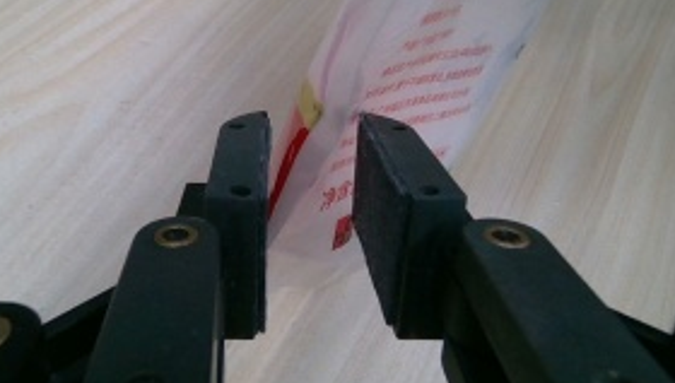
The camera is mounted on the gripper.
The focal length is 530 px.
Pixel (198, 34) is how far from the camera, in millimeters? 217 millimeters
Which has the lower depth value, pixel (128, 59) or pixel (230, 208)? Pixel (230, 208)
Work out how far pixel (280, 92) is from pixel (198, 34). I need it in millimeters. 44 millimeters
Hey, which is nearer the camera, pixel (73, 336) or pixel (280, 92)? Pixel (73, 336)
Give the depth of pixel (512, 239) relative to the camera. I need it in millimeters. 79 millimeters
